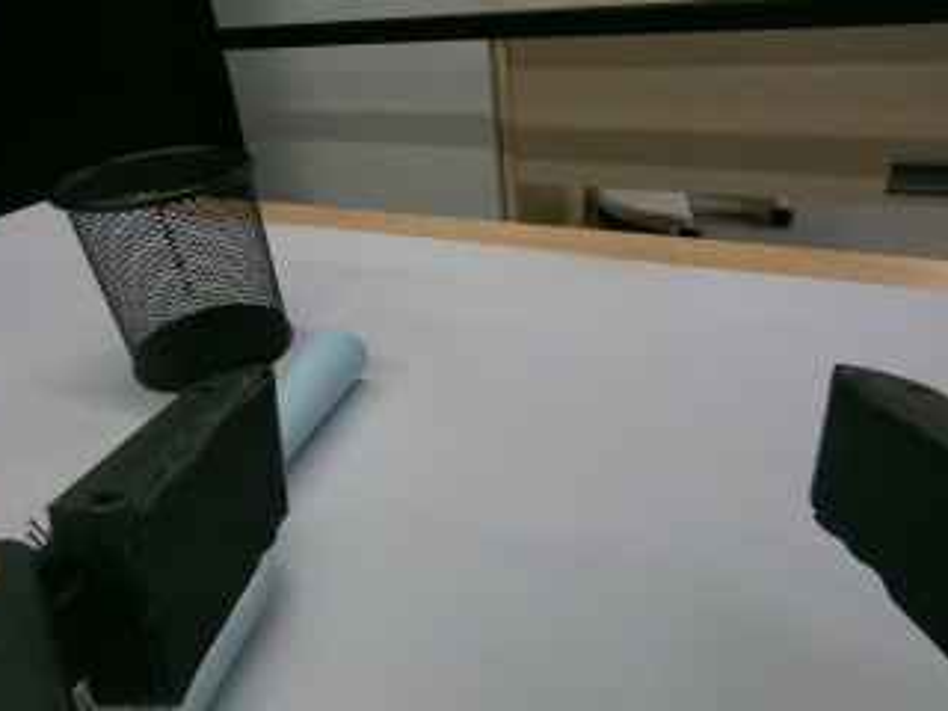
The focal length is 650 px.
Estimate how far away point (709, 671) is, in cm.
17.5
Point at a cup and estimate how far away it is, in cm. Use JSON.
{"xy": [173, 268], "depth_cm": 28.5}
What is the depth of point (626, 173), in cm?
144.8
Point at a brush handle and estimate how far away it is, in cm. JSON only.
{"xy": [309, 380], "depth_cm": 27.8}
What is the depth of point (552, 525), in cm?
22.4
